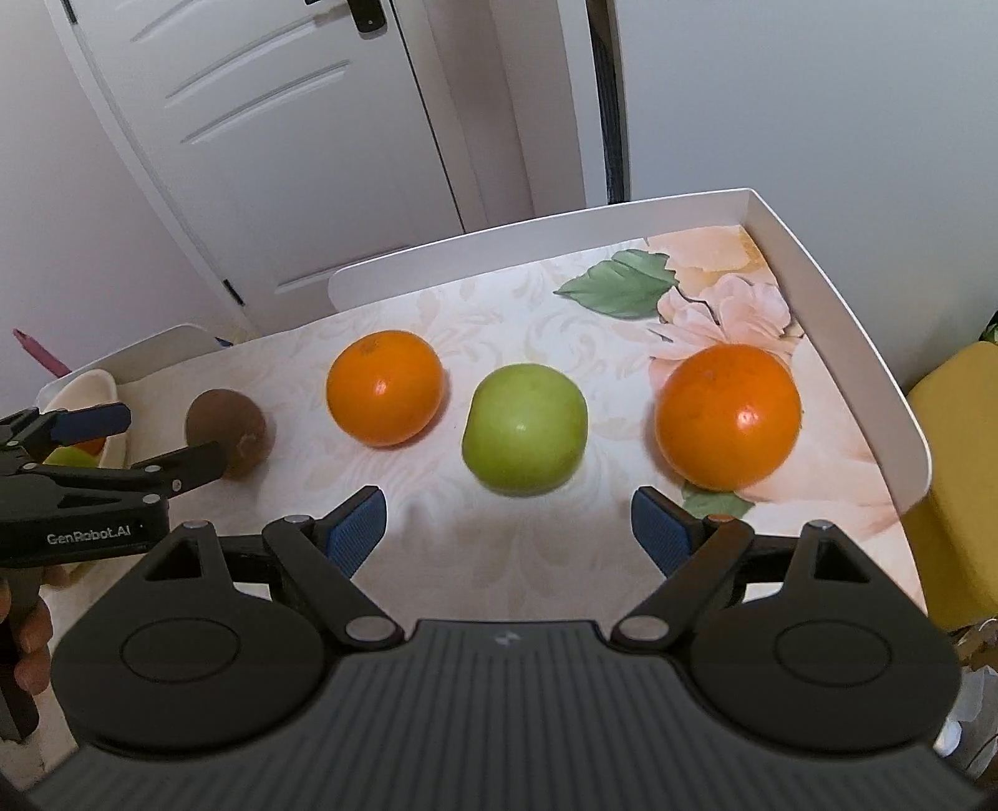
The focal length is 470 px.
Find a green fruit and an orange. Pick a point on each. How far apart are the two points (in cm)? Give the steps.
Green fruit: at (528, 420), depth: about 17.1 cm
Orange: at (729, 407), depth: about 15.4 cm
Difference in the image plane: about 7.3 cm
Depth difference = 17.1 - 15.4 = 1.7 cm
Straight-line distance = sqrt(difference in the image plane^2 + depth difference^2) = sqrt(7.3^2 + 1.7^2) = 7.5 cm
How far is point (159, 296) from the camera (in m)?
1.019
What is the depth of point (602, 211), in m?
0.252
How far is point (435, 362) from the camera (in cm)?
21.5
